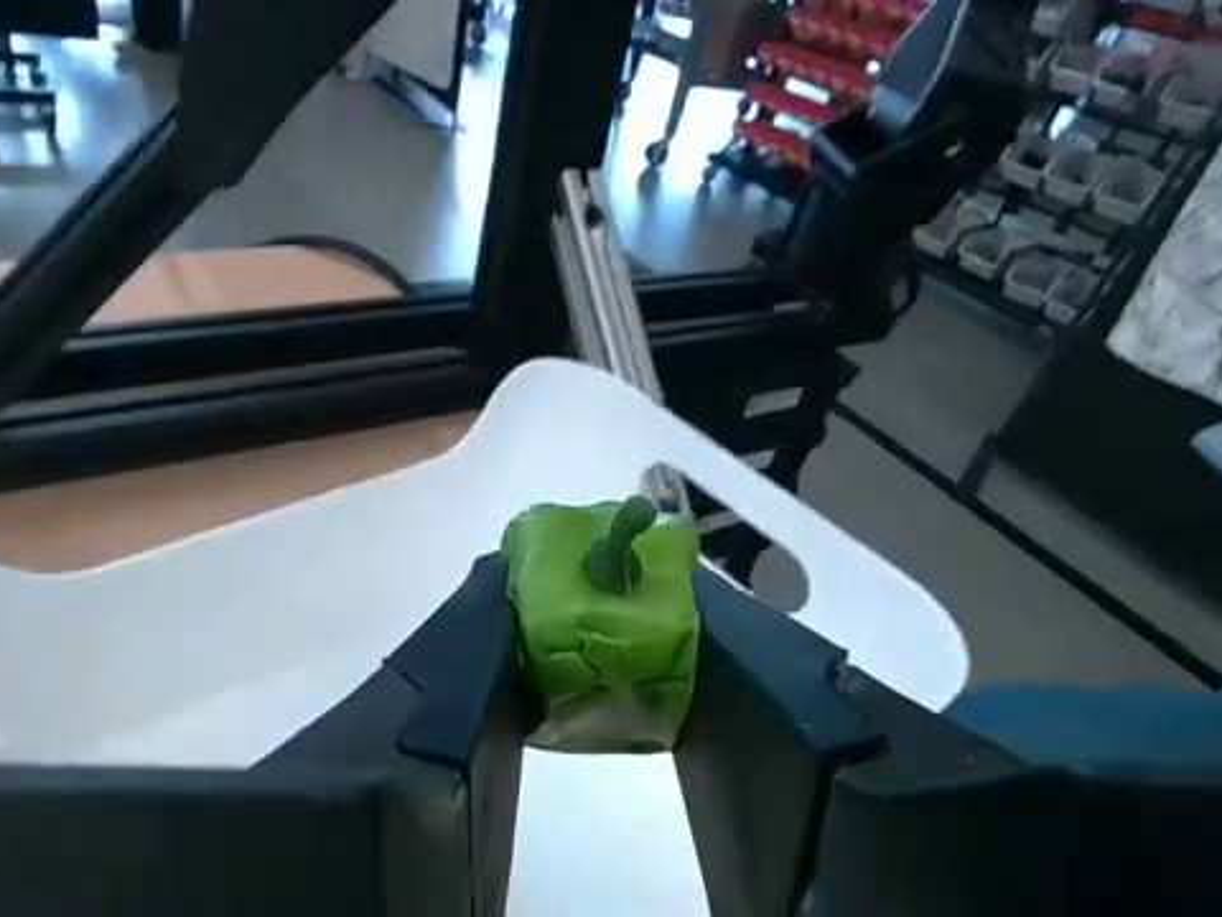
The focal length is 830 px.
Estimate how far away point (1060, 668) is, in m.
1.501
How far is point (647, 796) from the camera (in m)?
0.225
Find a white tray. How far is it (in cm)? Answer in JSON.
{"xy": [161, 658], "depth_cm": 20.7}
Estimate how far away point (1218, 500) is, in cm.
175.0
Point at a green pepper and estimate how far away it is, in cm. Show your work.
Location: (602, 559)
Edge pixels: (598, 506), (606, 751)
Apparent size = √((606 − 598)² + (751 − 506)²) = 245 px
Physical size ≈ 2.8 cm
Distance = focal length × physical size ÷ apparent size = 830 × 2.8 ÷ 245 = 9.5 cm
